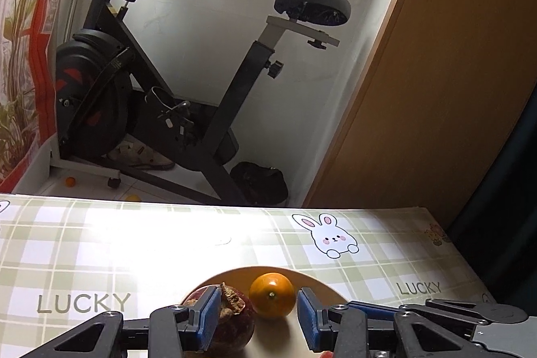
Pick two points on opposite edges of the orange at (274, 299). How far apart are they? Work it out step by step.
True span ≈ 4.2 cm
Edges: (263, 274), (282, 316)
Apparent span = √((282 - 263)² + (316 - 274)²) = 46 px
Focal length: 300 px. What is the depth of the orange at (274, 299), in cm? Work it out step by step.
Depth = focal length × true span / apparent span = 300 × 4.2 / 46 = 27.4 cm
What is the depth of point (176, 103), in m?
0.760
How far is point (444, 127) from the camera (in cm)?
45.7
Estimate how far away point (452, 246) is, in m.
0.488
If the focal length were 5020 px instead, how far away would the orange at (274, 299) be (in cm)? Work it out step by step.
Depth = focal length × true span / apparent span = 5020 × 4.2 / 46 = 458.3 cm
